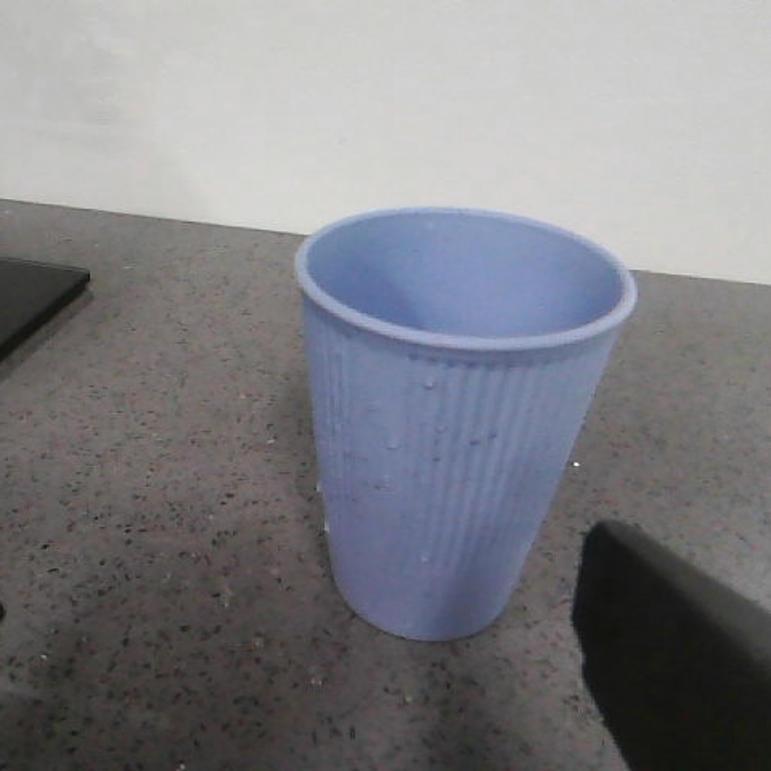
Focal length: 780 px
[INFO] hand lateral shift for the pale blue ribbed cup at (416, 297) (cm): 4 to the right
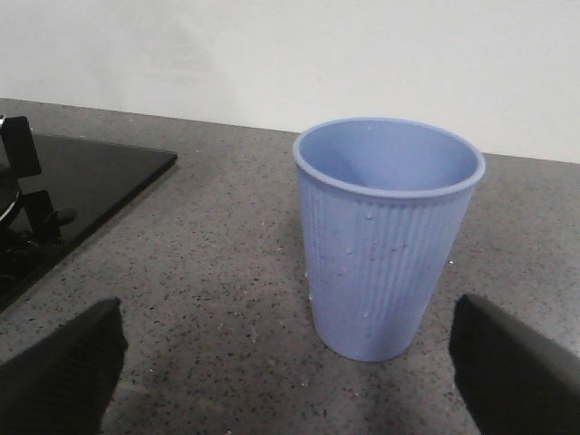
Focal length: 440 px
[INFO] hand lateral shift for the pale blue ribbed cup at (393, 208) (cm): 4 to the right
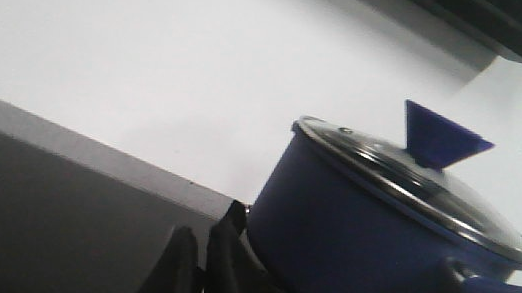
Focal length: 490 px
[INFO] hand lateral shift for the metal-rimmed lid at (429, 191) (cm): 13 to the right
